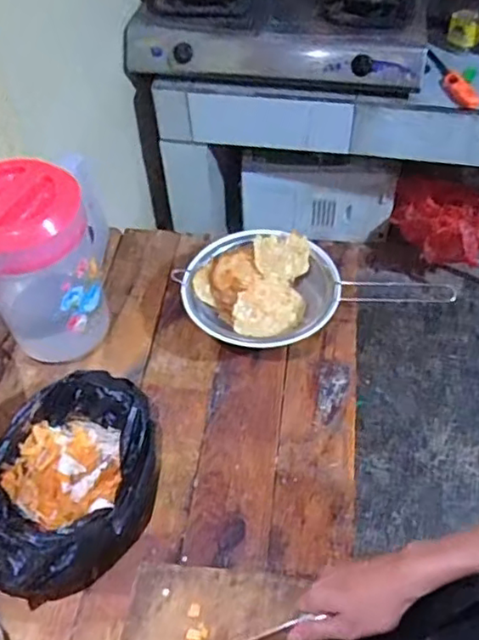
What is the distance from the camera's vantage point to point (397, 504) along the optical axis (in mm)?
1412

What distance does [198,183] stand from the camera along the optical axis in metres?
1.747

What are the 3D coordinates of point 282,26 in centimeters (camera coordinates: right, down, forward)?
(10.7, -73.5, 147.2)

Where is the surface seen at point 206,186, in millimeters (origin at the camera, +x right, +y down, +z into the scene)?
(-95, -391, 1759)

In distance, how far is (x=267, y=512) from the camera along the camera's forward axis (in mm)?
641

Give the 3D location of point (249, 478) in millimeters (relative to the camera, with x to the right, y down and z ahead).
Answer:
(11, 170, 666)

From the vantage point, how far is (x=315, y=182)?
178.7 centimetres

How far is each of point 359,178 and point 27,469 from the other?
53.87 inches

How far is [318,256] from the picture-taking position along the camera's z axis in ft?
2.572

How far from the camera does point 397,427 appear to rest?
5.036 ft

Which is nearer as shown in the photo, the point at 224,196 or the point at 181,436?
the point at 181,436

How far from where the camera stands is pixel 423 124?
1.479 metres

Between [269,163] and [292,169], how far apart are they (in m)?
0.075

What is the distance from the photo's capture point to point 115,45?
4.848 feet

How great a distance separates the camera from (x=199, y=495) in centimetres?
66.0

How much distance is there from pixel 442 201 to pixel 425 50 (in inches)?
18.28

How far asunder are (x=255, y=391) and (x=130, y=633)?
0.917ft

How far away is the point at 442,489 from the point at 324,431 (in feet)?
2.886

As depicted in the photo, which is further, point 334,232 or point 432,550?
point 334,232

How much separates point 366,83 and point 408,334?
27.46 inches

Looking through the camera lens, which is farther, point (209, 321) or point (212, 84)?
point (212, 84)

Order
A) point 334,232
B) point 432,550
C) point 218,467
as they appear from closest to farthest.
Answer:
point 432,550 → point 218,467 → point 334,232

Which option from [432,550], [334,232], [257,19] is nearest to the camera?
[432,550]
